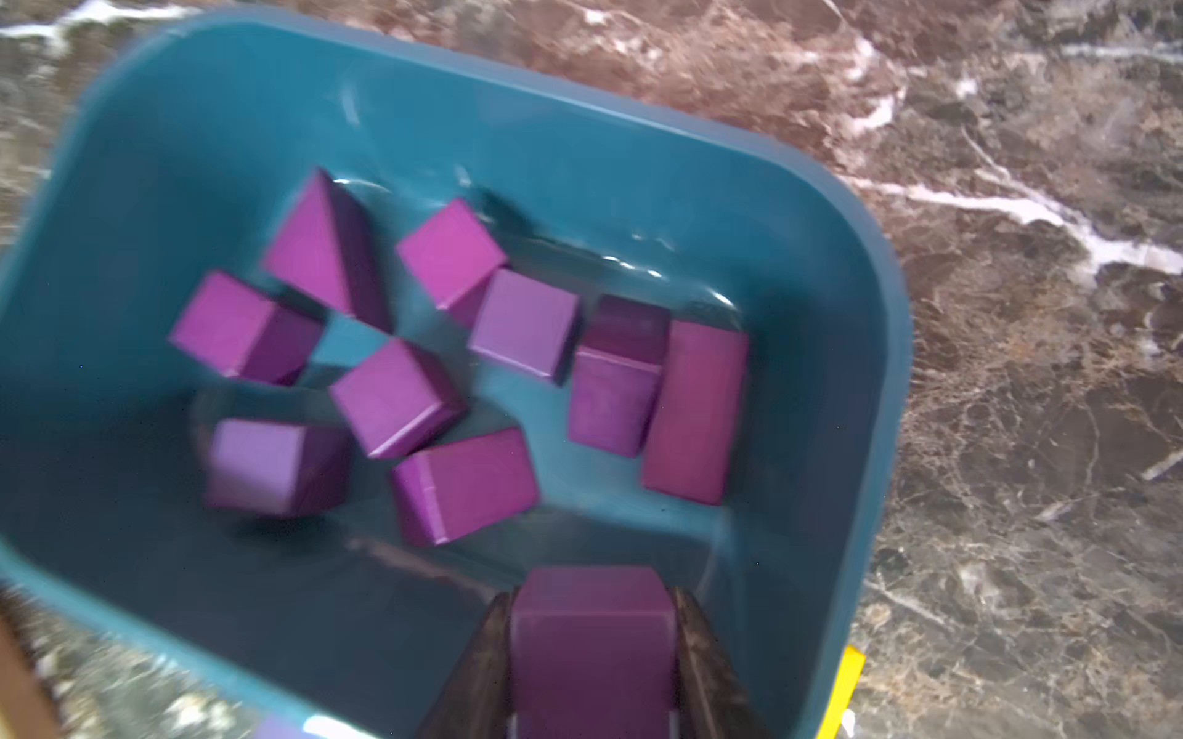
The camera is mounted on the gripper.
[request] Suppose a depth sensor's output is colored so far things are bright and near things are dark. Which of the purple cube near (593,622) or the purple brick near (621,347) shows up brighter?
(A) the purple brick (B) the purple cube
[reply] (A)
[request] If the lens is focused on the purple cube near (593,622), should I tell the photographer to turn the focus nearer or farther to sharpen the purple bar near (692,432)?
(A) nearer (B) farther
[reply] (B)
